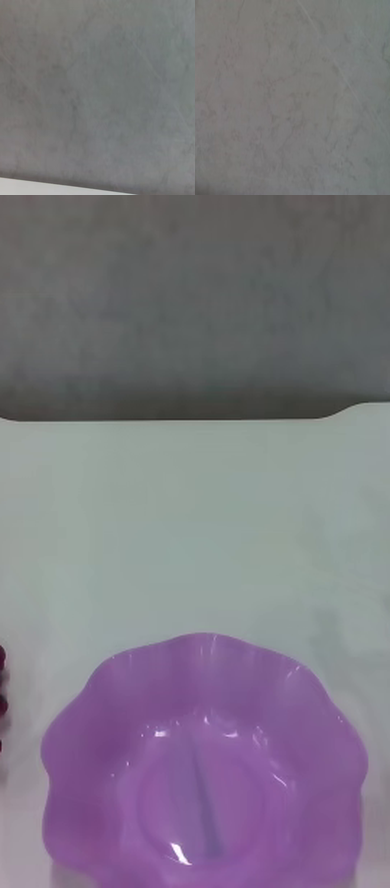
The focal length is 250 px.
Q1. Say whether the spot at [44, 55] is located less than 30cm from the camera that shot this. Reply YES or NO.
A1. NO.

Q2. Can you tell how far the white table near [12, 185] is from the camera? Measure in cm. Number only.
A2. 43.5

Q3. How long would a straight line from the spot at [44, 55] to the white table near [12, 185] be? Measure in cm. Number only.
A3. 23.5

Q4. Estimate the camera's range to the spot at [158, 133]. Measure in cm. Number only.
A4. 46.3

Q5. what is distance of the spot at [148, 152] to the camera
Measure in cm. Number only.
A5. 46.8

Q6. need distance the spot at [148, 152] to the spot at [62, 48]
Measure in cm. Number only.
A6. 24.9

Q7. How far off is the spot at [62, 48] from whoever took this picture? Measure in cm. Number only.
A7. 44.1

